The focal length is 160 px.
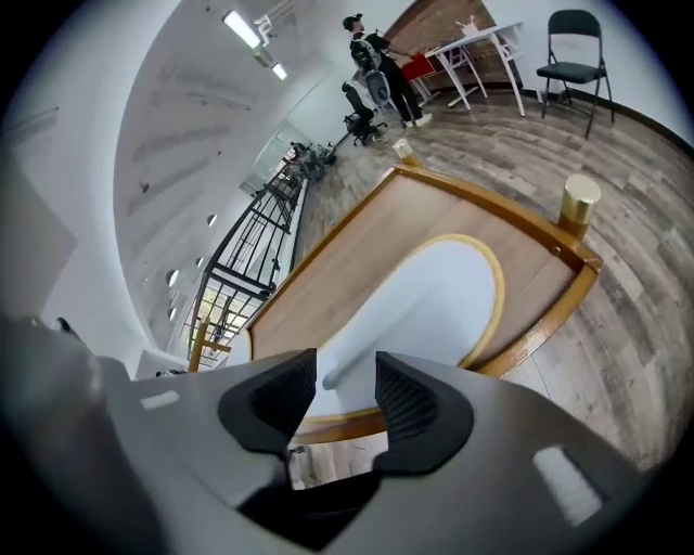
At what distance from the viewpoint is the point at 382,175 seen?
1.733m

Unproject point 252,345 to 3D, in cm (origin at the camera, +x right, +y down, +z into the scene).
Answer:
(-19.4, 15.1, 28.6)

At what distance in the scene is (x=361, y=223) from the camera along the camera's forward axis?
247 millimetres

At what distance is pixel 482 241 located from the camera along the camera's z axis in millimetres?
109

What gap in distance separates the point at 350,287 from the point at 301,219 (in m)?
3.397

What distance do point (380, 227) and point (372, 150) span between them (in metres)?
2.960

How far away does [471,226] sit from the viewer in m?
0.121

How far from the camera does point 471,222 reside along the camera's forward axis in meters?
0.123

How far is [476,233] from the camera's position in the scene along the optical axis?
0.377ft

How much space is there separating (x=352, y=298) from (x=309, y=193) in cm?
449.4

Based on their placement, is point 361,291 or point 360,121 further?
point 360,121

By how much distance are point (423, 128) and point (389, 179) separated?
2330mm

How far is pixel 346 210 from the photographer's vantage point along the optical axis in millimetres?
1924

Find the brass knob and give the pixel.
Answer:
(579,198)

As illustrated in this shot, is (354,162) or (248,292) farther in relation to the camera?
(354,162)

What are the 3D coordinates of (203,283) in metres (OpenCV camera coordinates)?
(-1.631, 0.146, 1.485)

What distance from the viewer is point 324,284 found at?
0.759 feet
